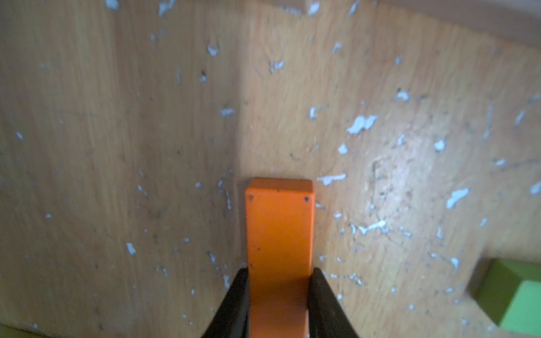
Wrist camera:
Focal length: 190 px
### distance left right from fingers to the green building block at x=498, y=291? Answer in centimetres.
9.4 cm right.

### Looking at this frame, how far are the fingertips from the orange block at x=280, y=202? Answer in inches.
It measures 1.7 in.

